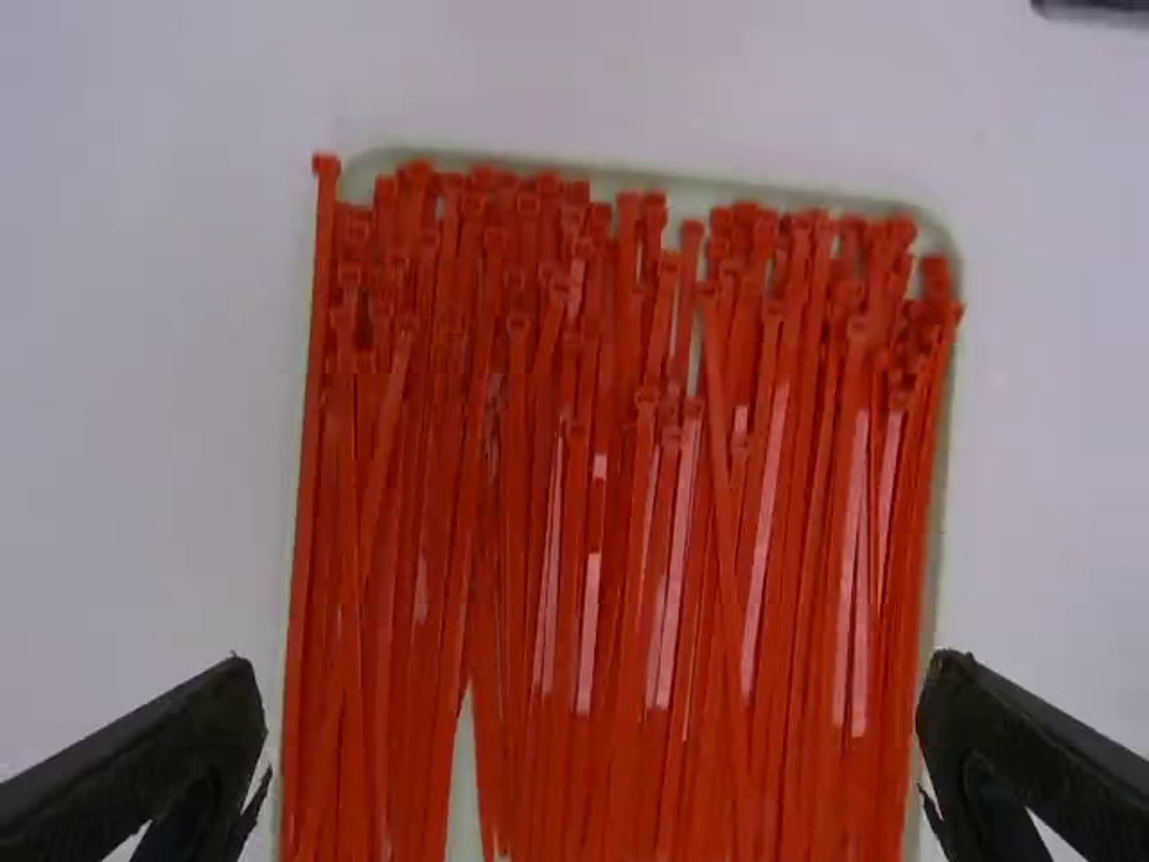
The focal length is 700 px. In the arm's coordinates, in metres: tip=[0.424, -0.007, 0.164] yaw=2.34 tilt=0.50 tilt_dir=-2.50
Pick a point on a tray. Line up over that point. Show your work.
Tray: at (647, 175)
Spot straight below the gripper: (559, 544)
Gap right in the picture ≈ 0.036 m
Gap up in the picture ≈ 0.149 m
Picture right, in the arm's axes = (cos(yaw), sin(yaw)) = (cos(2.34), sin(2.34)) = (-0.696, 0.718)
Picture up, in the arm's axes = (-sin(yaw), cos(yaw)) = (-0.718, -0.696)
Move = gap right × picture right + gap up × picture up = 0.036 × (-0.696, 0.718) + 0.149 × (-0.718, -0.696) = (-0.132, -0.078) m
Target = tip + move = (0.424, -0.007) + (-0.132, -0.078) = (0.292, -0.085) m
Length of the move = √((-0.132)² + (-0.078)²) = 0.153 m
Already lined up (within 0.02 m)? 0.153 ≥ 0.02, so no
